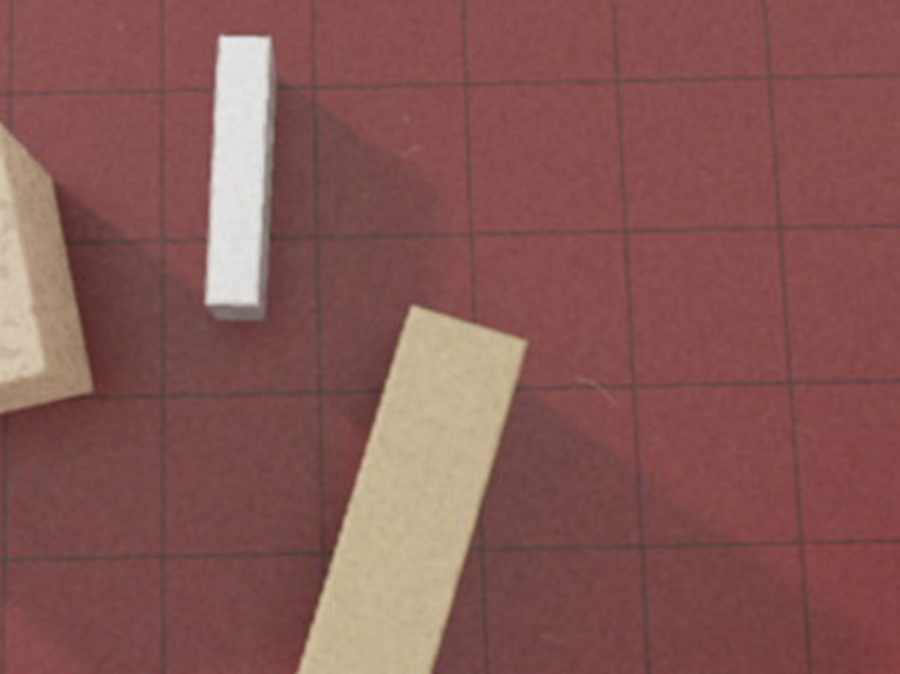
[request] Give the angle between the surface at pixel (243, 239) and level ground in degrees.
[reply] about 1°
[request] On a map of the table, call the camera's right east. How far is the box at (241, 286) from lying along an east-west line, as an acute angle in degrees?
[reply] about 88°
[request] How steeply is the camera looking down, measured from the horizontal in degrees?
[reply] about 84°
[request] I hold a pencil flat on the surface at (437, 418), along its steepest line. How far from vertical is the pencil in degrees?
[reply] about 90°
